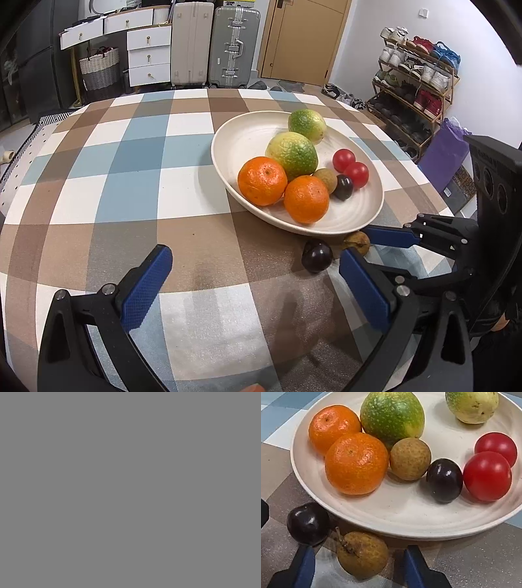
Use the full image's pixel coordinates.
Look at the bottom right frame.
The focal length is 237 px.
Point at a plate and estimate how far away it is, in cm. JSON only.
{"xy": [423, 521], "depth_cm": 14.0}
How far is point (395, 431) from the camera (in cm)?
15.5
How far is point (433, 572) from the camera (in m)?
0.092
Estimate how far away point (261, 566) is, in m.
0.142
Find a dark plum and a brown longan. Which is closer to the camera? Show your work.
Dark plum: at (308, 524), depth: about 13.4 cm
Brown longan: at (363, 554), depth: about 11.3 cm
Comparison: 11.3 < 13.4
Answer: brown longan
